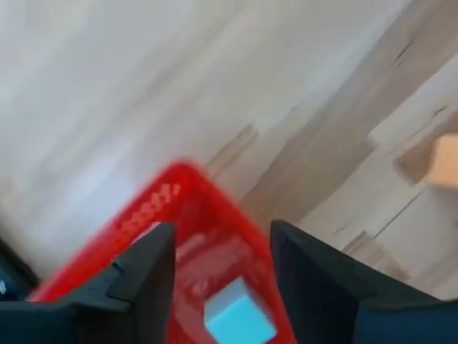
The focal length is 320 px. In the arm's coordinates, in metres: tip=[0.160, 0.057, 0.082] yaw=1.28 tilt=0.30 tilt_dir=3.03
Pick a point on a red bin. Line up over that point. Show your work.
Red bin: pixel (222, 249)
Going straight down, the gripper lands at: (222, 205)
Offset right in the picture ≈ -0.001 m
Offset up in the picture ≈ -0.029 m
Picture right, in the arm's axes = (cos(yaw), sin(yaw)) = (cos(1.28), sin(1.28)) = (0.287, 0.958)
Picture up, in the arm's axes = (-sin(yaw), cos(yaw)) = (-0.958, 0.287)
Move = offset right * picture right + offset up * picture up = -0.001 * (0.287, 0.958) + (-0.029) * (-0.958, 0.287) = (0.027, -0.009) m
New position = tip + move = (0.160, 0.057) + (0.027, -0.009) = (0.187, 0.048) m
Length of the move = sqrt(0.027^2 + (-0.009)^2) = 0.028 m
Lined up to begin with (within 0.02 m)? 0.028 >= 0.02, so no
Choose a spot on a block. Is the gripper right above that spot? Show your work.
Block: pixel (240, 326)
Going straight down, the gripper lands at: (222, 205)
Offset right in the picture ≈ 0.009 m
Offset up in the picture ≈ -0.066 m
Picture right, in the arm's axes = (cos(yaw), sin(yaw)) = (cos(1.28), sin(1.28)) = (0.287, 0.958)
Picture up, in the arm's axes = (-sin(yaw), cos(yaw)) = (-0.958, 0.287)
Move = offset right * picture right + offset up * picture up = 0.009 * (0.287, 0.958) + (-0.066) * (-0.958, 0.287) = (0.066, -0.010) m
New position = tip + move = (0.160, 0.057) + (0.066, -0.010) = (0.226, 0.047) m
Length of the move = sqrt(0.066^2 + (-0.010)^2) = 0.067 m
Lined up (within 0.02 m)? 0.067 >= 0.02, so no
